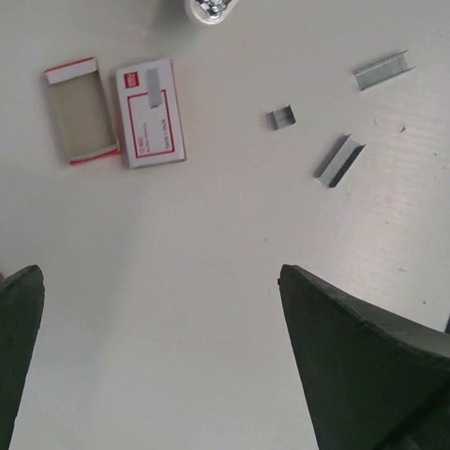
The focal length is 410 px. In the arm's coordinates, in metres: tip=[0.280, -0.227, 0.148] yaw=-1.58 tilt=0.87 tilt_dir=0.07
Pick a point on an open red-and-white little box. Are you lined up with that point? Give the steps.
Open red-and-white little box: at (83, 112)
Spot straight below the gripper: (182, 250)
Gap right in the picture ≈ -0.069 m
Gap up in the picture ≈ 0.096 m
Picture right, in the arm's axes = (cos(yaw), sin(yaw)) = (cos(-1.58), sin(-1.58)) = (-0.009, -1.000)
Picture up, in the arm's axes = (-sin(yaw), cos(yaw)) = (1.000, -0.009)
Move = gap right × picture right + gap up × picture up = -0.069 × (-0.009, -1.000) + 0.096 × (1.000, -0.009) = (0.097, 0.068) m
Target = tip + move = (0.280, -0.227) + (0.097, 0.068) = (0.377, -0.159) m
Distance to move = √(0.097² + 0.068²) = 0.118 m
Lined up (within 0.02 m)? 0.118 ≥ 0.02, so no
